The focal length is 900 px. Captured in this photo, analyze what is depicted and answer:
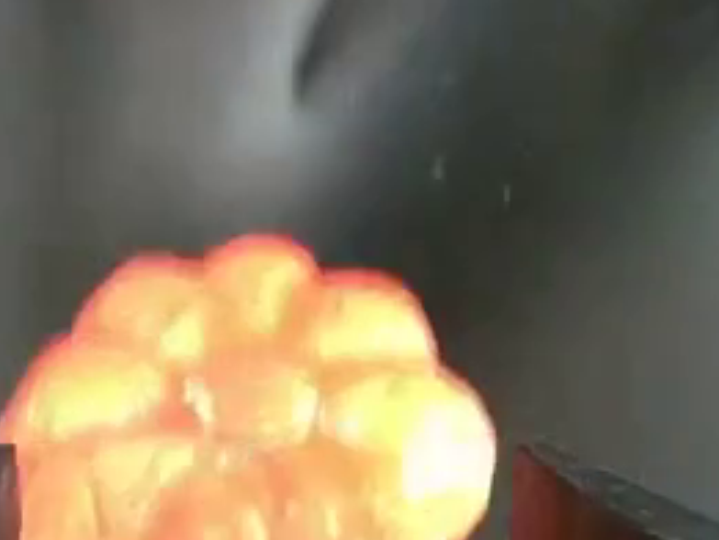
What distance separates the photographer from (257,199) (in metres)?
0.206

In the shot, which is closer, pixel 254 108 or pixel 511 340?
pixel 511 340

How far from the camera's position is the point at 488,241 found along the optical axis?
213 mm

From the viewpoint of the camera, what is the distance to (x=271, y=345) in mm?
122

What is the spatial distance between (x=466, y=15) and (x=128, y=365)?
0.170 meters

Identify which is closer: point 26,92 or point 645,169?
point 26,92

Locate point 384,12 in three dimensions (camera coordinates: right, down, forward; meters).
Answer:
(0.005, -0.068, 0.248)

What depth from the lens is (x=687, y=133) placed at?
0.245 metres

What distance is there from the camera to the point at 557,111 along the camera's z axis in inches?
9.47

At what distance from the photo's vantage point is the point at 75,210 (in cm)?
19.4

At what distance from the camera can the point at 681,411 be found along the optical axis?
19.9cm

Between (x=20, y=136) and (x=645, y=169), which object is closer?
(x=20, y=136)

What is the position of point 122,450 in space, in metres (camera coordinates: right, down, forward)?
(-0.030, 0.023, 0.110)

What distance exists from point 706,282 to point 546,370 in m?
0.048

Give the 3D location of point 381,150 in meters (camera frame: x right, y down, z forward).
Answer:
(0.004, -0.028, 0.222)

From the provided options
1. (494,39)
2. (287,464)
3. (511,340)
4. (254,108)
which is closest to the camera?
(287,464)

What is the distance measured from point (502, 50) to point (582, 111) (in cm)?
2.6

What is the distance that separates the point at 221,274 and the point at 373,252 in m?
0.078

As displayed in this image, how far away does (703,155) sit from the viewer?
0.242 metres

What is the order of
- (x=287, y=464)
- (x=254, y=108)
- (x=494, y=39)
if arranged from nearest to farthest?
(x=287, y=464), (x=254, y=108), (x=494, y=39)

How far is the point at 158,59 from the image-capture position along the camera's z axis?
8.79 inches

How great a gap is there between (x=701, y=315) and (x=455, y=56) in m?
0.088

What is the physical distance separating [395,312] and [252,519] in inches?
1.49
